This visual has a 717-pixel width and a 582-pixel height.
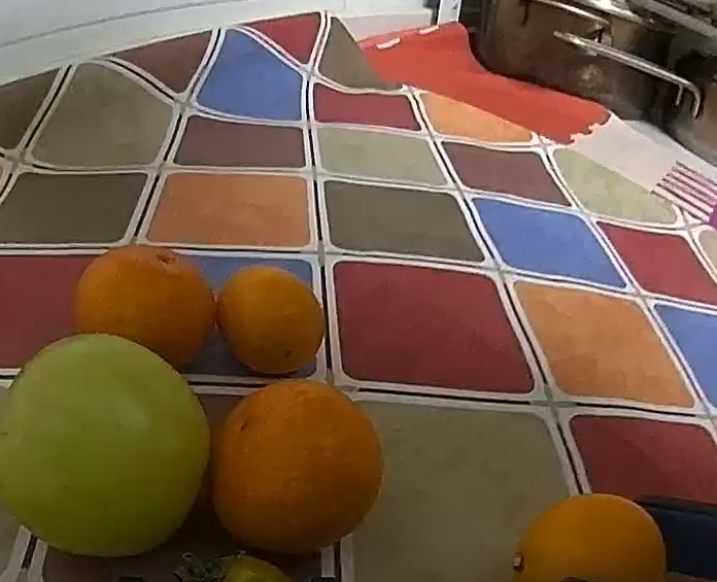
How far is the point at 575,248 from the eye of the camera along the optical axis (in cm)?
30.1

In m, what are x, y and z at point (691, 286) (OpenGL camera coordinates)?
(0.176, 0.011, -0.302)

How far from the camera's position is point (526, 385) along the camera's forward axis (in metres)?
0.209

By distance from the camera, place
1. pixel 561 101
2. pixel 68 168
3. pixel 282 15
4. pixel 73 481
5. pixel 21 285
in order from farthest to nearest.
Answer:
pixel 561 101 → pixel 282 15 → pixel 68 168 → pixel 21 285 → pixel 73 481

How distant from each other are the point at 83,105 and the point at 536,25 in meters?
0.396

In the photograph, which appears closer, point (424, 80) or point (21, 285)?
point (21, 285)

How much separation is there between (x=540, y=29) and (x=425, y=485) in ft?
1.578

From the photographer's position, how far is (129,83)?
323 millimetres

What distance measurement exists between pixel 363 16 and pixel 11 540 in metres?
0.501

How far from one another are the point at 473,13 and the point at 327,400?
538 millimetres

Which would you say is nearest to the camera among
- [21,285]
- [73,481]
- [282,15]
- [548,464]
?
[73,481]

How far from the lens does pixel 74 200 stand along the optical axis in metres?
0.266

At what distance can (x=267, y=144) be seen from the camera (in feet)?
1.109

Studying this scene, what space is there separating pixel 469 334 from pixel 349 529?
0.107 metres

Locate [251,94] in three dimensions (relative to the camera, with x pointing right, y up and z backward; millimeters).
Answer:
(-62, 126, -386)

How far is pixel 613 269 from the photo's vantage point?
0.964ft

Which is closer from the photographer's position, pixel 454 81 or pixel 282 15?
pixel 282 15

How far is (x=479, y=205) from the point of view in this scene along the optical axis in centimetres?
31.8

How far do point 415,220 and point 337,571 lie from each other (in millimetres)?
181

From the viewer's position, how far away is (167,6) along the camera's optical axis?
1.214 ft

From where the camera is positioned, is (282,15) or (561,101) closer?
(282,15)

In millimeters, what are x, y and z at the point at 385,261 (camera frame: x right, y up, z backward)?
(11, 12, -256)

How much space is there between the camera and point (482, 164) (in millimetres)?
365
